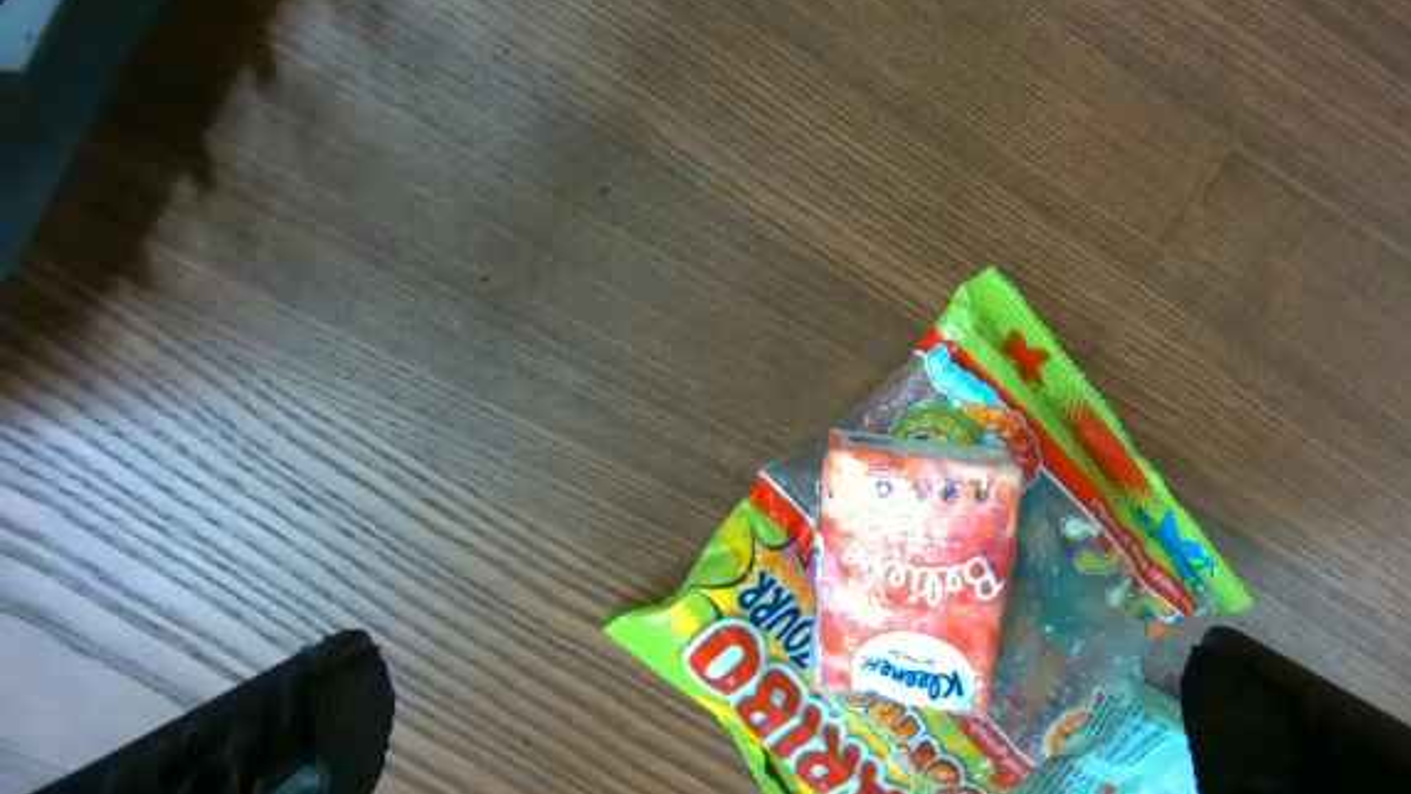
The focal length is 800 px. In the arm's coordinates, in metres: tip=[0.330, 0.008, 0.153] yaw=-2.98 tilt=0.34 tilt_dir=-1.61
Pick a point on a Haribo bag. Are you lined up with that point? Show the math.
Haribo bag: pixel (869, 763)
Where the gripper would land: (752, 430)
Error right in the image ≈ 0.036 m
Error up in the image ≈ -0.101 m
Image right, in the arm's axes = (cos(yaw), sin(yaw)) = (cos(-2.98), sin(-2.98)) = (-0.987, -0.161)
Image up, in the arm's axes = (-sin(yaw), cos(yaw)) = (0.161, -0.987)
Move = error right · image right + error up · image up = 0.036 · (-0.987, -0.161) + (-0.101) · (0.161, -0.987) = (-0.052, 0.094) m
New position = tip + move = (0.330, 0.008) + (-0.052, 0.094) = (0.278, 0.102) m
Distance to move = √((-0.052)² + 0.094²) = 0.107 m
Lined up (within 0.02 m)? 0.107 ≥ 0.02, so no
